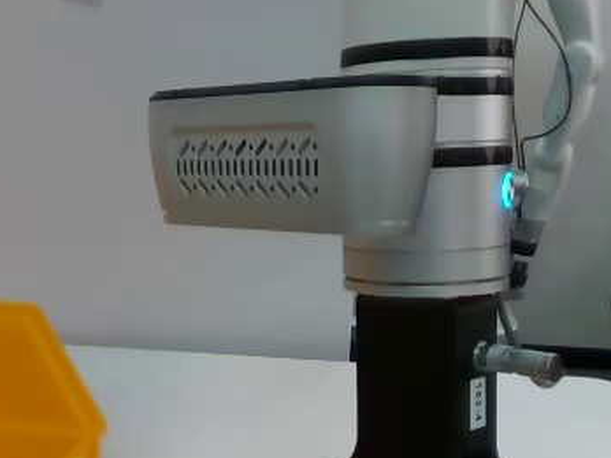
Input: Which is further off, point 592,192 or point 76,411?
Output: point 592,192
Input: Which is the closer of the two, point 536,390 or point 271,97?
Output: point 271,97
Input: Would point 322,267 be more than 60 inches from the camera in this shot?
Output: No
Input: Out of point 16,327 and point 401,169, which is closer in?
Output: point 401,169
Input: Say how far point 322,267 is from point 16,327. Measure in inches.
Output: 13.2
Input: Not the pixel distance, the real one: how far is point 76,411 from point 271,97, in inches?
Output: 9.5
